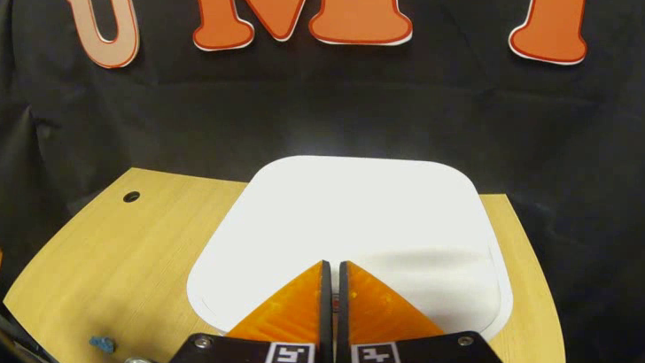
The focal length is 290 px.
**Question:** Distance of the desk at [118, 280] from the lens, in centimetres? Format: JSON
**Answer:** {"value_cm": 40.3}

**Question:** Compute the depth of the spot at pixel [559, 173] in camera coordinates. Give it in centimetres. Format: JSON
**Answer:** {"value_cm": 43.4}

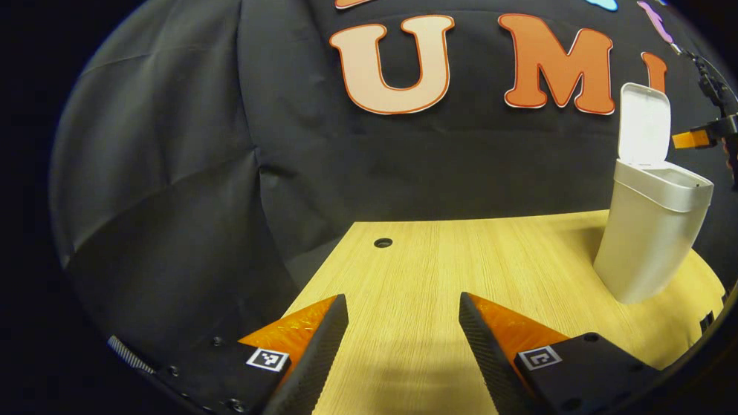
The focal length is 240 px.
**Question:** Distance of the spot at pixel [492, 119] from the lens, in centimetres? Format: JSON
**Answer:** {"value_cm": 52.9}

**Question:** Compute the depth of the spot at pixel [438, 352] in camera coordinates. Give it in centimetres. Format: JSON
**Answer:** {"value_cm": 31.2}

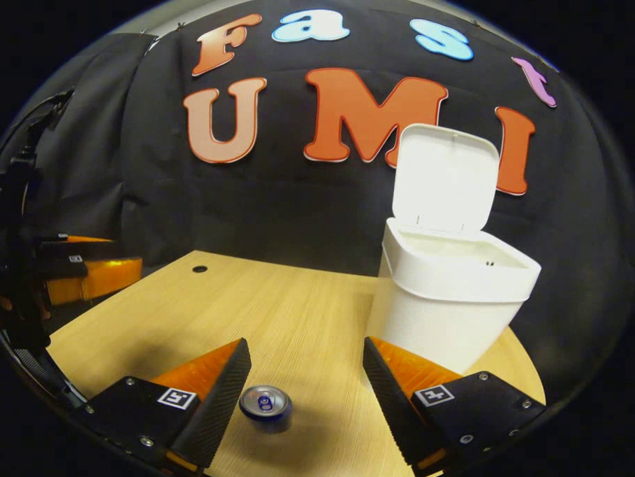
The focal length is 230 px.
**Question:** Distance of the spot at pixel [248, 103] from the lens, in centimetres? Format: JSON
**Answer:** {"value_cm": 46.7}

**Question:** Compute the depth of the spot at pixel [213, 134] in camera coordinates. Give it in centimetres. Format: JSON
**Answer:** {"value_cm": 53.0}

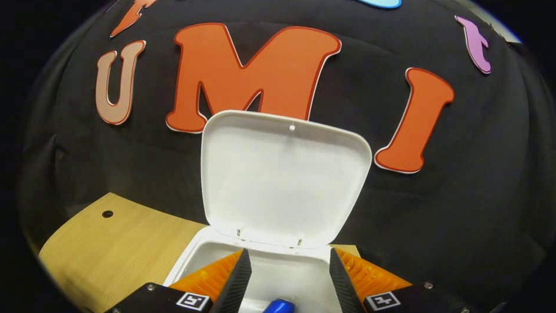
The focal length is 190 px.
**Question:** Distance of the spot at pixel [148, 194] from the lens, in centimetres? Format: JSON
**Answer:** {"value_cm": 52.0}

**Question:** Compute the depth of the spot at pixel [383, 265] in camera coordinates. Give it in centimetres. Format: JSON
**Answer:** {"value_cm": 48.8}

